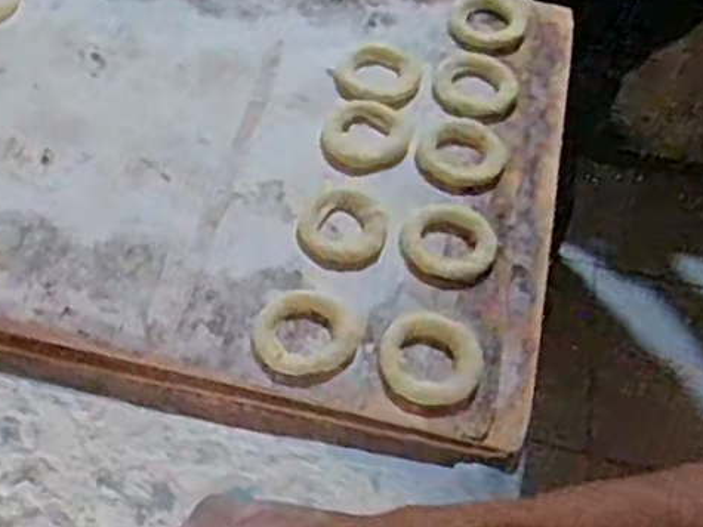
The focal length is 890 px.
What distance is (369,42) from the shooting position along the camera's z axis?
732 millimetres

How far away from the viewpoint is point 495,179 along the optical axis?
2.199ft

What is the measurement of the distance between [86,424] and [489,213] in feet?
1.047

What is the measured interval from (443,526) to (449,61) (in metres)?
0.433

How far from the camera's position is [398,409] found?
0.564 metres

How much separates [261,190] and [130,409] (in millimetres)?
185

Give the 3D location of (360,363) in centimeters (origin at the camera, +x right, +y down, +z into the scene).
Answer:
(0.5, 6.4, 57.2)

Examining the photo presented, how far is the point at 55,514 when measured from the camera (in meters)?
0.524

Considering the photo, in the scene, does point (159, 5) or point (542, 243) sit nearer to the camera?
point (542, 243)

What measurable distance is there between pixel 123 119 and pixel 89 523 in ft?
1.003

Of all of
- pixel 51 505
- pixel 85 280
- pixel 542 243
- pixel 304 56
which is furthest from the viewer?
pixel 304 56

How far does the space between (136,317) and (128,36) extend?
0.269 metres

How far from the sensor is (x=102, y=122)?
66.2 centimetres

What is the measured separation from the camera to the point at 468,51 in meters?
0.735

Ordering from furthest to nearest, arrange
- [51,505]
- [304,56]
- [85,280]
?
1. [304,56]
2. [85,280]
3. [51,505]

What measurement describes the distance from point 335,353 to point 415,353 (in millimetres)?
51

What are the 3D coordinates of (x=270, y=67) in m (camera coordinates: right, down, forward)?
(-0.067, -0.159, 0.716)

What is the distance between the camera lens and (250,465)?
1.814ft

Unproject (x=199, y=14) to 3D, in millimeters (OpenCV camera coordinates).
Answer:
(-131, -214, 746)

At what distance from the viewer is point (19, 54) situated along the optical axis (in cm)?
70.2

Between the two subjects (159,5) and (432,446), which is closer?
(432,446)

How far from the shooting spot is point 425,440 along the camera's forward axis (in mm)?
567
